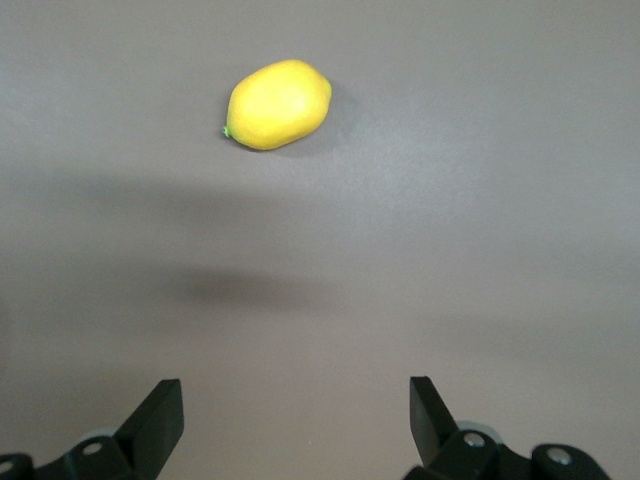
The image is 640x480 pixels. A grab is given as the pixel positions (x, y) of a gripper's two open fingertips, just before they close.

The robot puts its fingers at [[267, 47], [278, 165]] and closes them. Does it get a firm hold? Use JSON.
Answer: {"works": true}

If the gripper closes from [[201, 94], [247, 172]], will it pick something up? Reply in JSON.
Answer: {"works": false, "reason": "slips"}

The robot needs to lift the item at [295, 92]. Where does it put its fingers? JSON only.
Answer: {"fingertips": [[259, 58], [292, 156]]}

